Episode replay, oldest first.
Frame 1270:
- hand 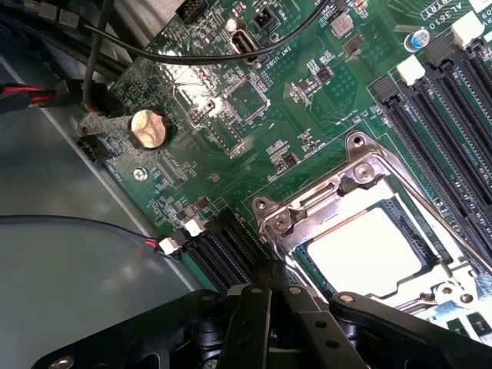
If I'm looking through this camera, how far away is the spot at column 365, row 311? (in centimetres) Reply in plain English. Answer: About 9.4 centimetres.
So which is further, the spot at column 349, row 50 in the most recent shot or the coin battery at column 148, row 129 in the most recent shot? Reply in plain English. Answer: The coin battery at column 148, row 129 in the most recent shot is further away.
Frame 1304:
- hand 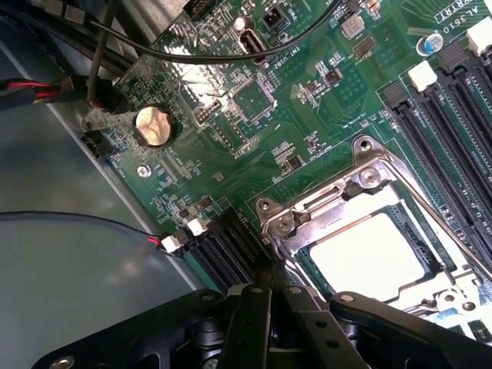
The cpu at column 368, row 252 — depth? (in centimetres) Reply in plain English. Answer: Its depth is about 14.4 centimetres.
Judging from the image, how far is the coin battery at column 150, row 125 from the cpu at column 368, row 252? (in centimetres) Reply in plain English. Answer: About 12.5 centimetres.
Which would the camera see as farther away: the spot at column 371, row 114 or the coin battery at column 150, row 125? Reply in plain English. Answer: The coin battery at column 150, row 125, I'd say.
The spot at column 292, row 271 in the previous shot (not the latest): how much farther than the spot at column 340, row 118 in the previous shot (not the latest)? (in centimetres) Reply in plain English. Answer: Around 2.7 centimetres, I think.
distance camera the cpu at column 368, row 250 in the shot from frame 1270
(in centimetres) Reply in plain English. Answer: Approximately 14.5 centimetres.
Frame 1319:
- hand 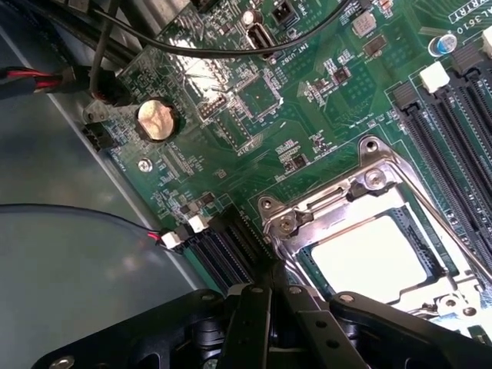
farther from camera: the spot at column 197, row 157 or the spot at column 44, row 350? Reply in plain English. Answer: That's the spot at column 197, row 157.
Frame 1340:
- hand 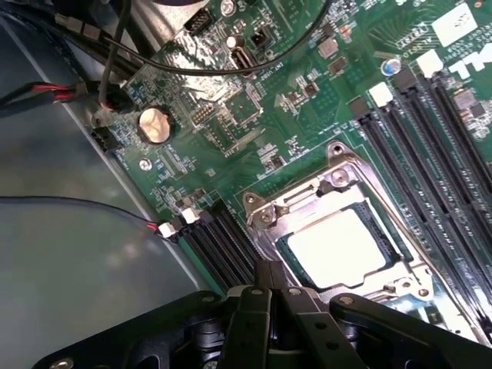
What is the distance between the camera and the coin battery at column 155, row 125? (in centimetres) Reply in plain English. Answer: It's 17.6 centimetres away.
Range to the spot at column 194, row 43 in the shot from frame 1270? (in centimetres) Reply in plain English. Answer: Depth: 14.3 centimetres.
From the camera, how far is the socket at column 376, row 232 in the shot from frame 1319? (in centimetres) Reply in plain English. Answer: Somewhere near 13.8 centimetres.
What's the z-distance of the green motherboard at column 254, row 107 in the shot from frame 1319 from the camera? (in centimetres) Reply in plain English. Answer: Maybe 14.2 centimetres.
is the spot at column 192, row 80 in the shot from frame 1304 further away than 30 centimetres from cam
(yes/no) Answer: No
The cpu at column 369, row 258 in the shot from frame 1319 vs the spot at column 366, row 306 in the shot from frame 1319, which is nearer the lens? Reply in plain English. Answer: Going with the spot at column 366, row 306 in the shot from frame 1319.
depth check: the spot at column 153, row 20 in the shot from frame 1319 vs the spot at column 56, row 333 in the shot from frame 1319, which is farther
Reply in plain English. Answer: It's the spot at column 153, row 20 in the shot from frame 1319.
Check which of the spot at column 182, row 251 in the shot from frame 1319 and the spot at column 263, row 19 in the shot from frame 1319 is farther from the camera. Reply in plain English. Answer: The spot at column 182, row 251 in the shot from frame 1319, I'd say.
